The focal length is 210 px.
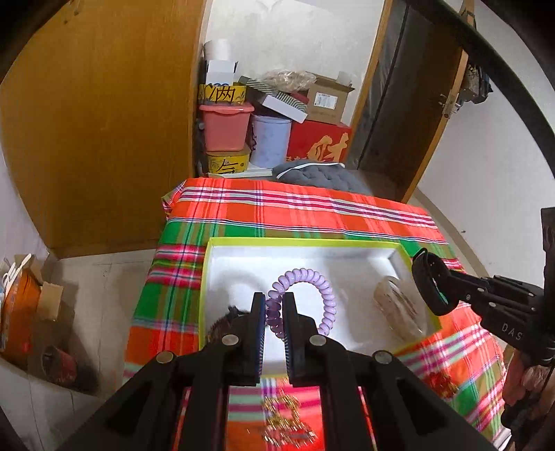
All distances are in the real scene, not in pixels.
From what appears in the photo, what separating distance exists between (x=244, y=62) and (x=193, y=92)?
17.62 inches

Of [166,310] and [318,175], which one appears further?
[318,175]

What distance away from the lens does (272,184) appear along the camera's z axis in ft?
1.290

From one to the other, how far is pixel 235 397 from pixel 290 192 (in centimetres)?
33.3

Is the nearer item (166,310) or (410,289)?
(166,310)

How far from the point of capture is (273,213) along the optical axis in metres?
0.337

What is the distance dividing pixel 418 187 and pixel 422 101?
85.1 cm

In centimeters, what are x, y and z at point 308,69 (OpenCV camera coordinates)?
(16.4, -86.4, 79.5)

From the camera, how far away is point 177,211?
30.4cm

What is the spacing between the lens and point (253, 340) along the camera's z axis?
80 millimetres

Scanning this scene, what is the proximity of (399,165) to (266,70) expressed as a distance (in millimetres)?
1554

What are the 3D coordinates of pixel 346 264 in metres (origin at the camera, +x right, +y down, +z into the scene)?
(0.098, 0.031, 0.284)

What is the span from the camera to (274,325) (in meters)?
0.123

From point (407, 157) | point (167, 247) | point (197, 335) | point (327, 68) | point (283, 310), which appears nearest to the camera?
point (283, 310)

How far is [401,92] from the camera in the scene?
126.3cm

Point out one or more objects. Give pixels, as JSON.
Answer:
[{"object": "white tray", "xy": [347, 342]}, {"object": "clear bangle", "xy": [399, 309]}, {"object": "wooden wardrobe", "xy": [104, 121]}, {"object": "purple spiral hair tie", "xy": [312, 288]}]

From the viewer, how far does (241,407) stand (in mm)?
147

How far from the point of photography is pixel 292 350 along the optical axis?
7.4 centimetres
